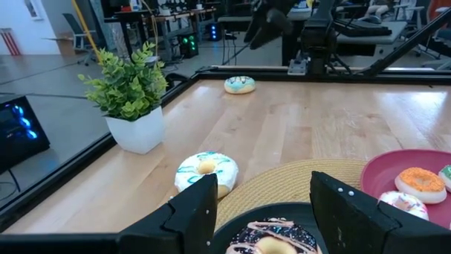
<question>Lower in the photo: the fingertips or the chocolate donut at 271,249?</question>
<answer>The chocolate donut at 271,249.</answer>
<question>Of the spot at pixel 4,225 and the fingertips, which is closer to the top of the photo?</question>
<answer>The fingertips.</answer>
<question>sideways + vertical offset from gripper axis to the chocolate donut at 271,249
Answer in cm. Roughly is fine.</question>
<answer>Right: 2 cm; down: 11 cm.</answer>
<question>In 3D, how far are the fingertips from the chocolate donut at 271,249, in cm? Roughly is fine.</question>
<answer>13 cm.</answer>
